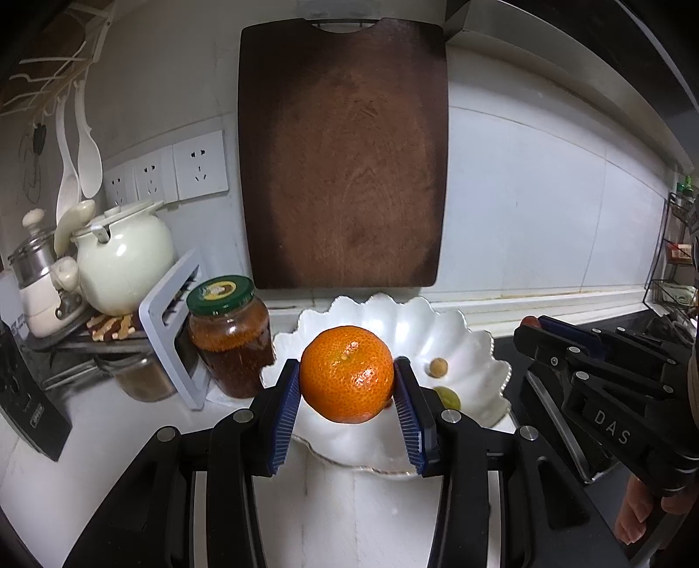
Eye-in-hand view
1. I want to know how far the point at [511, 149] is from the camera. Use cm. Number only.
31.2
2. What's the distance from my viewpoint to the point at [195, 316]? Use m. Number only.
0.264
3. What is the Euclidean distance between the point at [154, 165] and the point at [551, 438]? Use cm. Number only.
67.5
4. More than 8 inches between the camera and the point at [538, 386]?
Yes.
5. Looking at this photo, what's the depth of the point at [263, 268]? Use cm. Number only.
36.8
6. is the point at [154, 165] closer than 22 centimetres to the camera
No.
